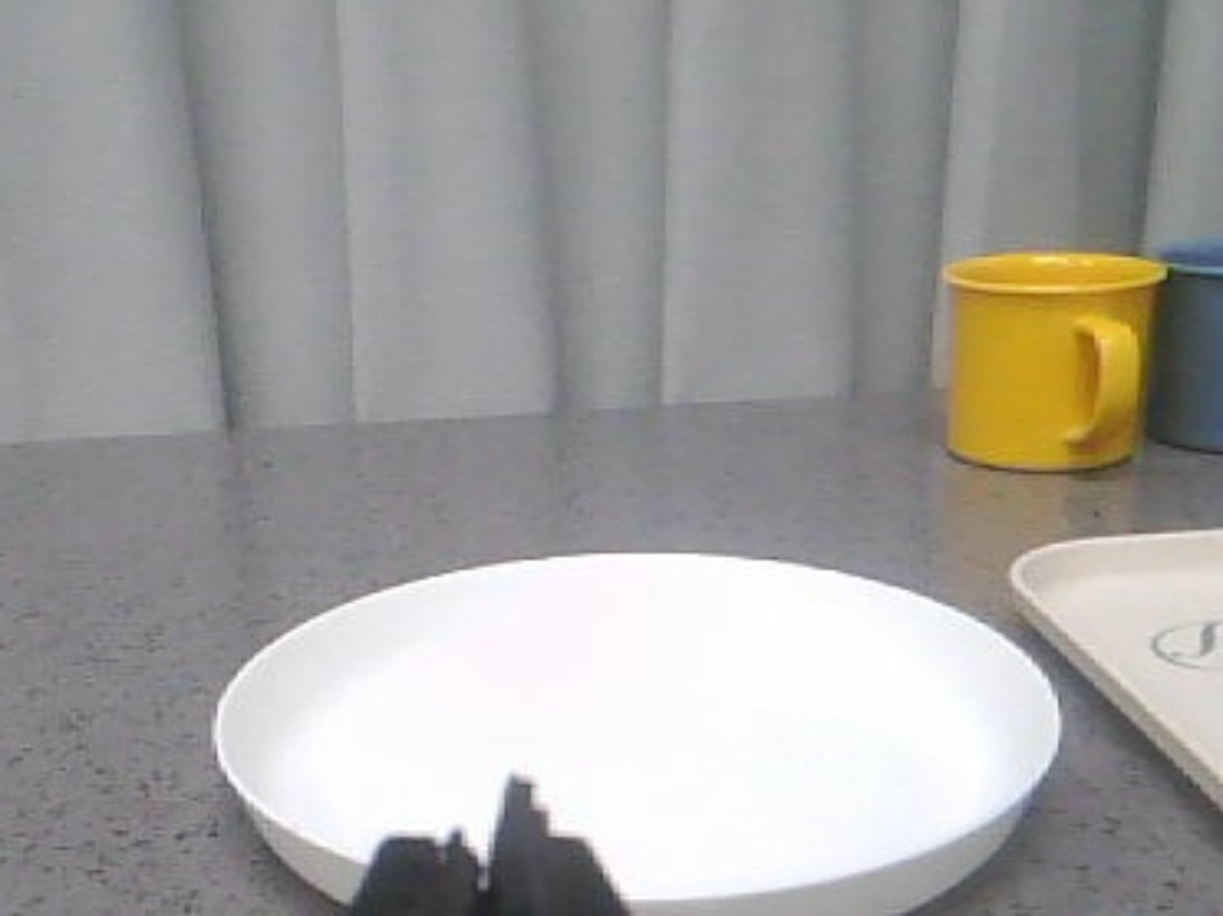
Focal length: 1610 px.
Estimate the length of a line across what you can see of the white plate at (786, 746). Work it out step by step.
True size ≈ 17.1 cm
Edge pixels: (219, 757), (1049, 757)
Apparent size = 1049 − 219 = 830 px
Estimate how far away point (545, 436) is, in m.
0.675
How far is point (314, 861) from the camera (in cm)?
31.2
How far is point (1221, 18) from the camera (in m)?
0.672
